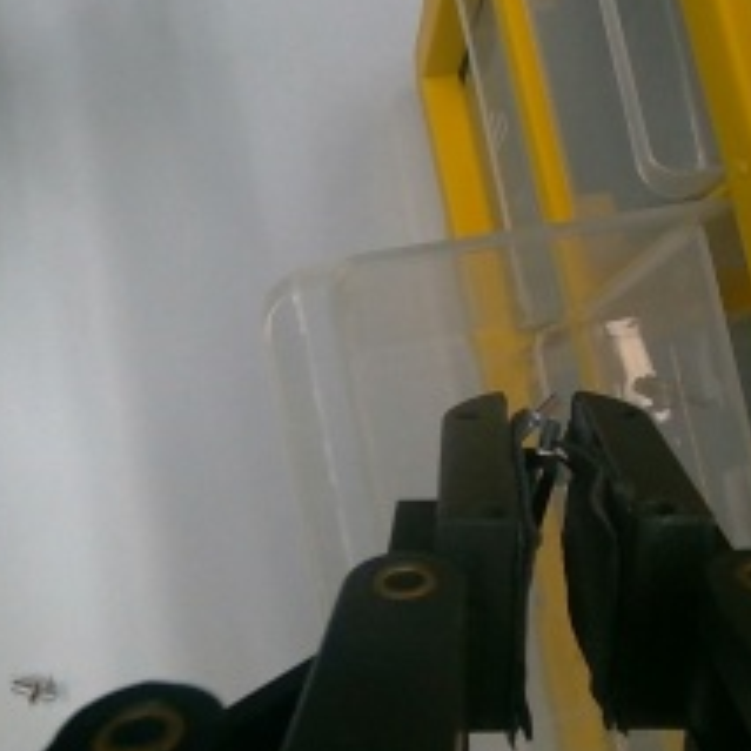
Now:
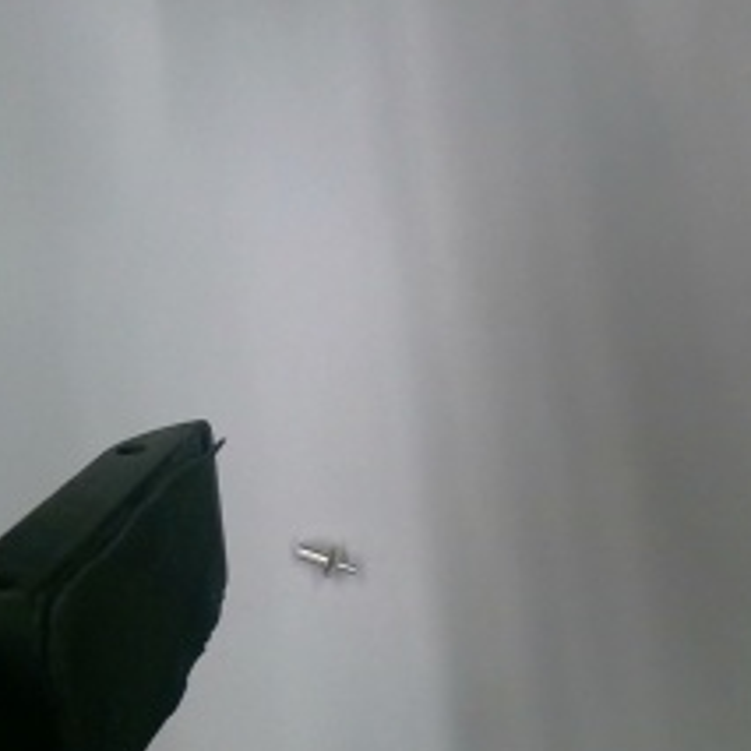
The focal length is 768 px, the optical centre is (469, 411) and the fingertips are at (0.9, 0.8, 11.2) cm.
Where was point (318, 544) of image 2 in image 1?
[27, 680]
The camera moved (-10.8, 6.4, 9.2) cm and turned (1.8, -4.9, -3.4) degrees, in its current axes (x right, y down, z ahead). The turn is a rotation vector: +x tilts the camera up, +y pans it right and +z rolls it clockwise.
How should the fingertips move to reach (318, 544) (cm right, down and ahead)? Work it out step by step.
Same point in image 1: (27, 680)
Lens distortion: small
Corrected for the turn = (27, 680) rotated by (-1.8, 4.9, 3.4) degrees = (91, 671)
Shift in x = 91 − 318 = -227 px
Pixels from centre = 91 − 469 = -378 px
Depth = (focal length × move right − pixels from centre × move ahead) ÷ shift = (768 × (-10.8) − (-378) × 9.2) ÷ (-227) = (-8294.4 − (-3477.6)) ÷ (-227) = -4816.8 ÷ (-227) = 21.2 cm
Right of the camera = (x − centre x) × depth ÷ focal length = (318 − 469) × 21.2 ÷ 768 = -4.2 cm
Down from the camera = (y − centre y) × depth ÷ focal length = (544 − 411) × 21.2 ÷ 768 = 3.7 cm
Offset = (right, down, depth) − fingertips = (-4.2, 3.7, 21.2) − (0.9, 0.8, 11.2) = (-5.1, 2.9, 10.0) cm
Between the fingers? no
